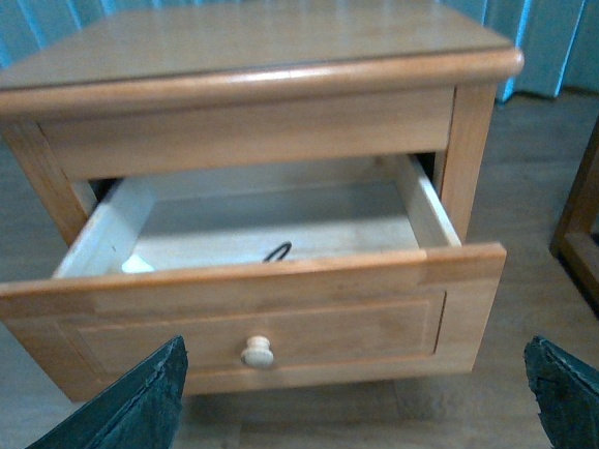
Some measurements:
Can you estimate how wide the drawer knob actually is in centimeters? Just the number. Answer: 2.2
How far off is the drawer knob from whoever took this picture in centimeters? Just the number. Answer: 31.9
